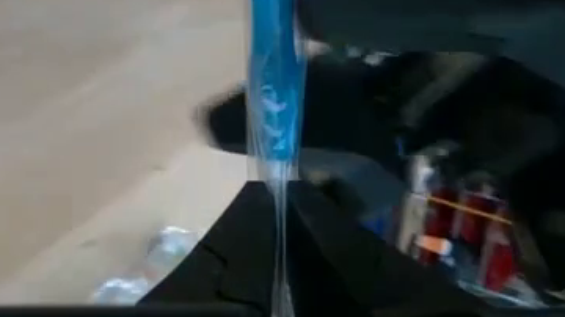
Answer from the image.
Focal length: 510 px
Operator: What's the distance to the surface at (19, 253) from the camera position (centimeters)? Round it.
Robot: Roughly 22 centimeters.
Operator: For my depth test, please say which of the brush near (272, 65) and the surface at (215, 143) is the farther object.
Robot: The surface at (215, 143).
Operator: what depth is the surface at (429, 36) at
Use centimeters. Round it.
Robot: Roughly 11 centimeters.
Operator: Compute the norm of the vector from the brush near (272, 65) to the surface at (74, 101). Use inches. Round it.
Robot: Roughly 6 inches.
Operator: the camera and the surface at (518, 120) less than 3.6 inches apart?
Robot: No.
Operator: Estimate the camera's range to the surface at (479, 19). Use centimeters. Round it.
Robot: Roughly 11 centimeters.
